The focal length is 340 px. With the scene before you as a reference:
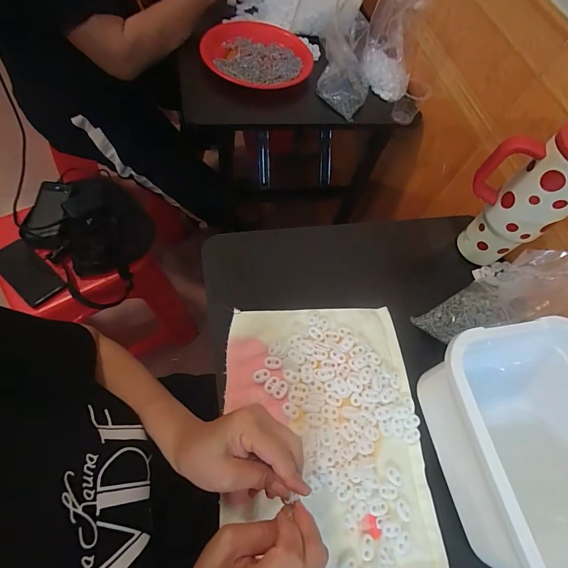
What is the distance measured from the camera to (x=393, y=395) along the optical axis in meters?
0.43

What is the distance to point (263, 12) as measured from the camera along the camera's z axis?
86.9 centimetres

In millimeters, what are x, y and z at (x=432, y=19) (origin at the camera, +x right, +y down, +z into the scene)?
(293, -523, 665)

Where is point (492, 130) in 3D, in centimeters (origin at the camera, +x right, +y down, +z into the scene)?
(35.7, -26.4, 57.9)

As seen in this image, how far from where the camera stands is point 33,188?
95.8cm

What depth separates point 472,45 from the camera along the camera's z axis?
614mm

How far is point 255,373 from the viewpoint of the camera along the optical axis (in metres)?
0.41

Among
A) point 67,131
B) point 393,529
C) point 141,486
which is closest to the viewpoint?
point 141,486

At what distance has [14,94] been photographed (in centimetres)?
83.5

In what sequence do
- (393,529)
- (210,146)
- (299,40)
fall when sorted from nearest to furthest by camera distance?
(393,529)
(299,40)
(210,146)

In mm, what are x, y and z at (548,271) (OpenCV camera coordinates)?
(292, -14, 372)

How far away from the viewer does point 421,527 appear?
1.214ft

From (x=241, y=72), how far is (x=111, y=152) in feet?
1.33

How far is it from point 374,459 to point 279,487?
0.15 meters

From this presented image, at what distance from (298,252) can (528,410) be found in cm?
39.5

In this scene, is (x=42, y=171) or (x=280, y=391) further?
(x=42, y=171)

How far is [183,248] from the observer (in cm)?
132.3

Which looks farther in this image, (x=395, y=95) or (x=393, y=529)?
(x=395, y=95)

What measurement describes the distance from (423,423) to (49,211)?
907 millimetres

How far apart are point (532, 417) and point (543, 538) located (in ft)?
0.45

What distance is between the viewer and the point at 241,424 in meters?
0.29

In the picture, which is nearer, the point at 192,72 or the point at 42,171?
the point at 192,72

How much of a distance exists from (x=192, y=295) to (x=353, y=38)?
3.071ft
